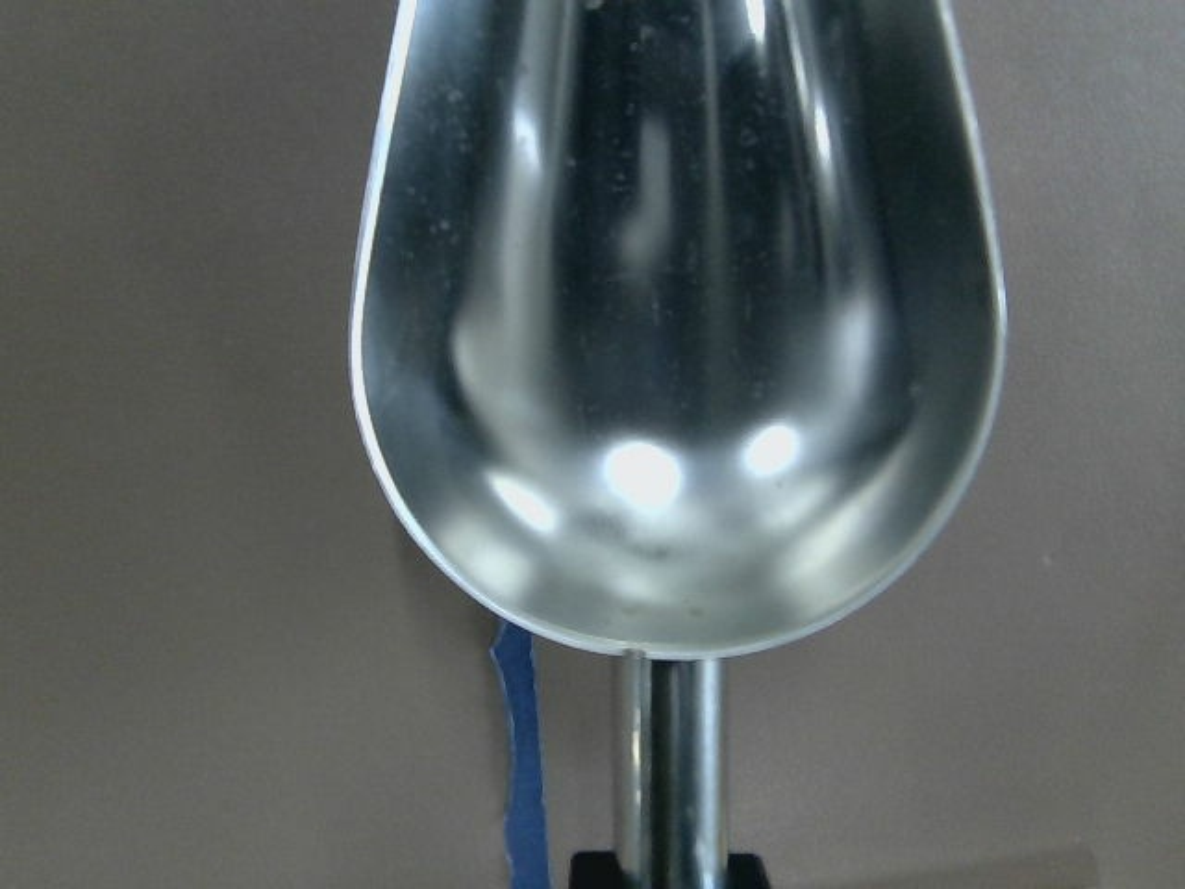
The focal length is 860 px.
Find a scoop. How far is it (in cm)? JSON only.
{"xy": [676, 328], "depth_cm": 14.9}
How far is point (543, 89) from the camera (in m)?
0.15
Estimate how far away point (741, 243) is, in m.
0.15
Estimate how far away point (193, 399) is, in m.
0.19
